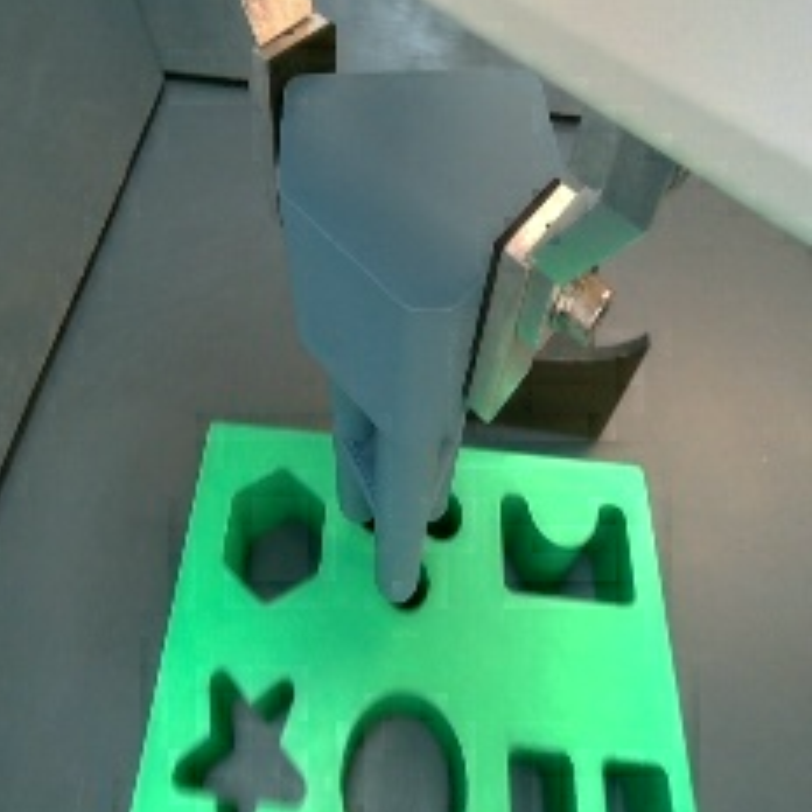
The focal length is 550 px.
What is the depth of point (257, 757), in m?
0.268
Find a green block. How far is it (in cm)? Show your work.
Position in the image: (519, 677)
Opposite edges: (169, 628), (663, 628)
Apparent size = 663 − 169 = 494 px
Physical size ≈ 22.6 cm
Distance from the camera = focal length × physical size ÷ apparent size = 550 × 22.6 ÷ 494 = 25.2 cm
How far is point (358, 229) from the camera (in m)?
0.139
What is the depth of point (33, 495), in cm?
33.6
